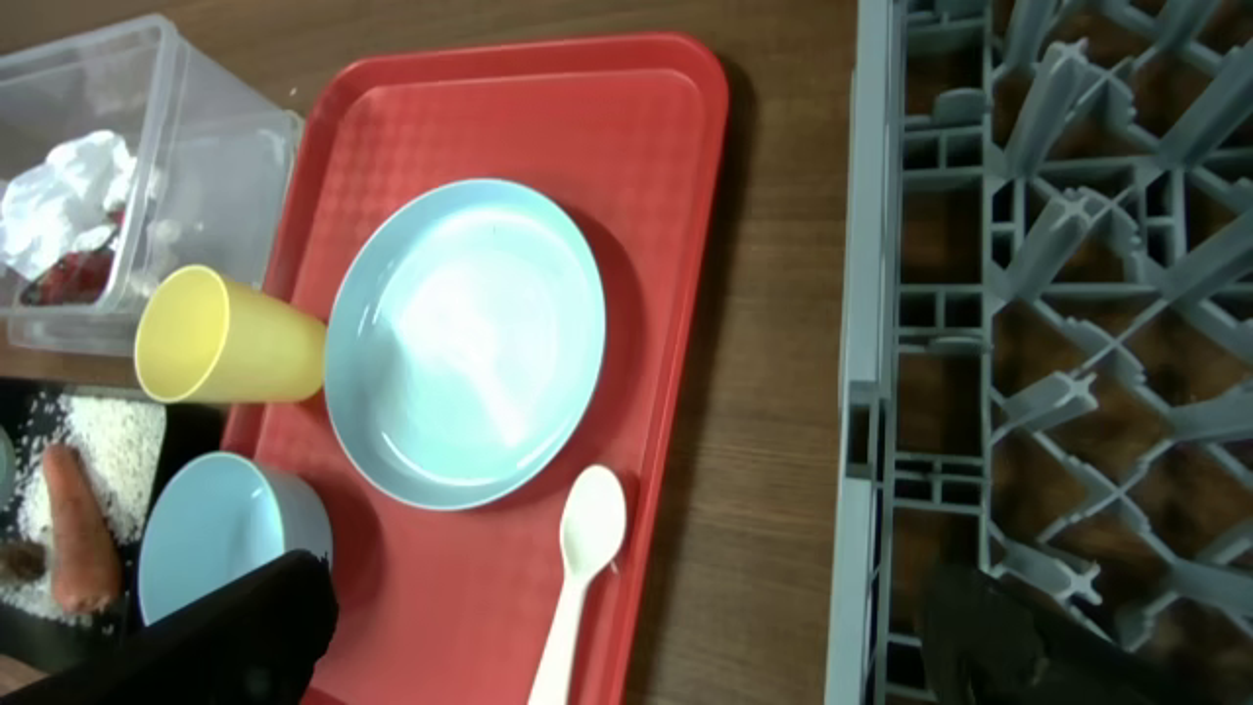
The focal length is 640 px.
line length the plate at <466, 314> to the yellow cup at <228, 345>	0.124 m
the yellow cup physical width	0.066 m
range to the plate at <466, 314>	0.371 m
